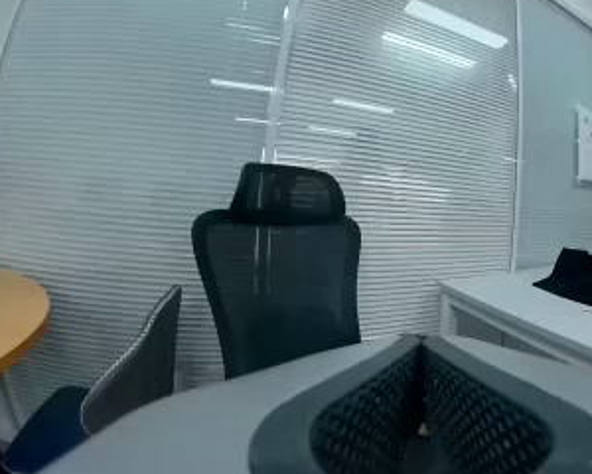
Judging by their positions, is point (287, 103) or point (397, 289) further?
point (397, 289)

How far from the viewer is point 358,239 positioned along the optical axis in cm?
103.4

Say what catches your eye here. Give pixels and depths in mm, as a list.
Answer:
- chair (277,279): 919 mm

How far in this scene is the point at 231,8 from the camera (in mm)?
920

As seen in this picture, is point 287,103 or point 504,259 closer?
point 287,103

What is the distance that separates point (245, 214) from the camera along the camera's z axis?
2.865 feet

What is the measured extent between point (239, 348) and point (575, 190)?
1.77 meters

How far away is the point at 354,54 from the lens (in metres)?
0.97

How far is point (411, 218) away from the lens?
42.17 inches

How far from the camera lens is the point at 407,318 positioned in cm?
112.5

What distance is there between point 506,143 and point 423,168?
0.48 m

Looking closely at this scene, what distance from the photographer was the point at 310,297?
949 mm

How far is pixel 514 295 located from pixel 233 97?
1.18 m

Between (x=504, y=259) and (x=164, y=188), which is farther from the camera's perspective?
(x=504, y=259)

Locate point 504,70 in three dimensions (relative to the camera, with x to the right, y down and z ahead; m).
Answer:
(0.920, -0.792, 1.012)

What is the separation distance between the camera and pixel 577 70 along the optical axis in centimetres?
103.6

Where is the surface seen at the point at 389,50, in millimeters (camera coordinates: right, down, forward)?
(311, -718, 973)

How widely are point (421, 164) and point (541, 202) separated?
29.08 inches
